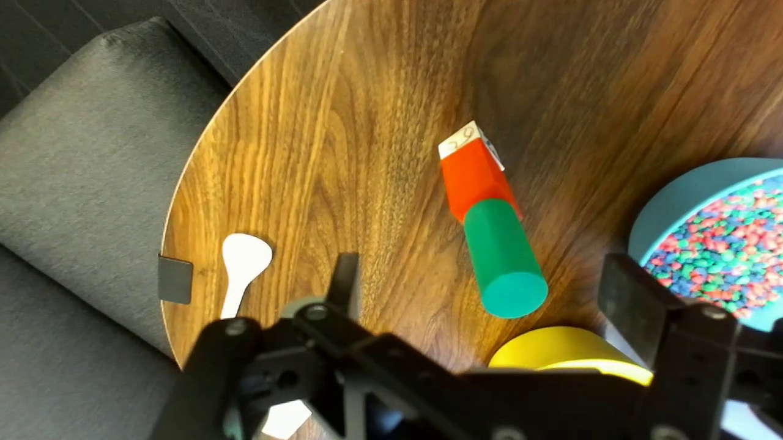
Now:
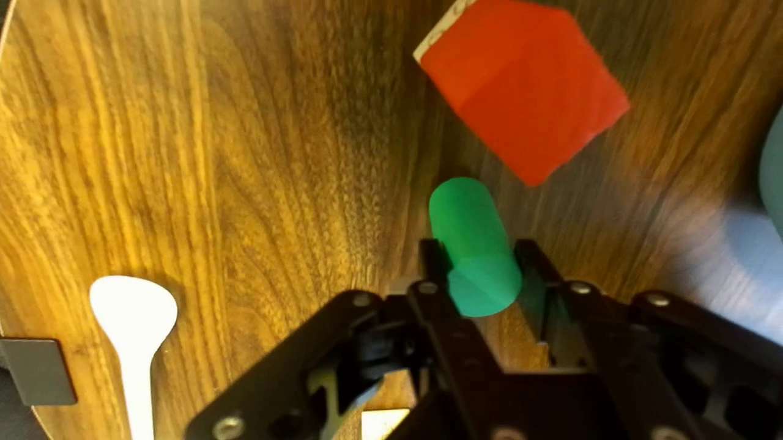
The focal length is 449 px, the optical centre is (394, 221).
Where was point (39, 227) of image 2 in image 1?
[206, 199]
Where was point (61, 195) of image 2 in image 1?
[224, 184]
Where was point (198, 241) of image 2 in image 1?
[292, 221]
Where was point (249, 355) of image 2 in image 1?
[302, 293]
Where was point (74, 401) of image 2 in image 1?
[188, 302]
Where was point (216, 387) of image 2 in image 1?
[276, 309]
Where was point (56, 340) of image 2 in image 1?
[191, 263]
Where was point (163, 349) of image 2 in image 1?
[252, 281]
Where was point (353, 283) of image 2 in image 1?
[377, 262]
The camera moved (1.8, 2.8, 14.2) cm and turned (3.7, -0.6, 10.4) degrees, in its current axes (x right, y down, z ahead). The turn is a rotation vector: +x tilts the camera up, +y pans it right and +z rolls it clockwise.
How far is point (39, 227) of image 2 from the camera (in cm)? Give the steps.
Same point in image 1: (206, 199)
Lens distortion: small
Corrected for the turn = (206, 199) rotated by (-3.7, 0.6, -10.4) degrees = (213, 262)
Shift in x = 213 - 39 = 174 px
Pixels from centre = 213 - 394 = -181 px
Depth = (focal length × move right - pixels from centre × move ahead) / shift = (449 × 1.8 - (-181) × 14.2) / 174 = (808.2 - (-2570.2)) / 174 = 3378.4 / 174 = 19.4 cm
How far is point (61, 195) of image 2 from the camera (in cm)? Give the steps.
Same point in image 1: (224, 184)
Lens distortion: small
Corrected for the turn = (224, 184) rotated by (-3.7, 0.6, -10.4) degrees = (228, 244)
Shift in x = 228 - 61 = 167 px
Pixels from centre = 228 - 394 = -166 px
Depth = (focal length × move right - pixels from centre × move ahead) / shift = (449 × 1.8 - (-166) × 14.2) / 167 = (808.2 - (-2357.2)) / 167 = 3165.4 / 167 = 19.0 cm
